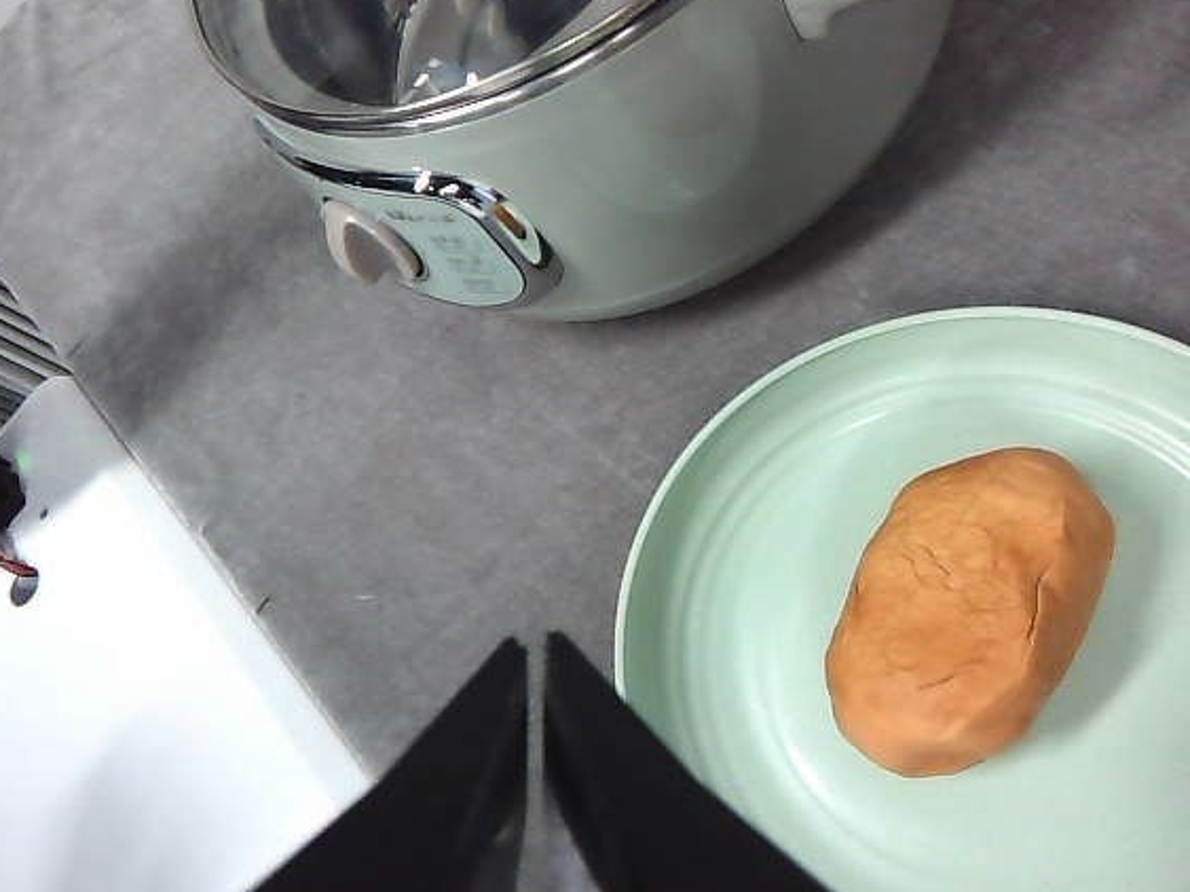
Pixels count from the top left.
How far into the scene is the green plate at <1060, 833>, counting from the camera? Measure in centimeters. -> Close to 24.8 cm.
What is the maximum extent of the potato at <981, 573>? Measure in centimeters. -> around 8.9 cm
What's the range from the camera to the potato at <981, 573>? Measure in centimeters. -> Roughly 23.1 cm from the viewpoint.
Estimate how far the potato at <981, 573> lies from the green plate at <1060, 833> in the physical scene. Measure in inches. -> Around 3.0 in, point to point.
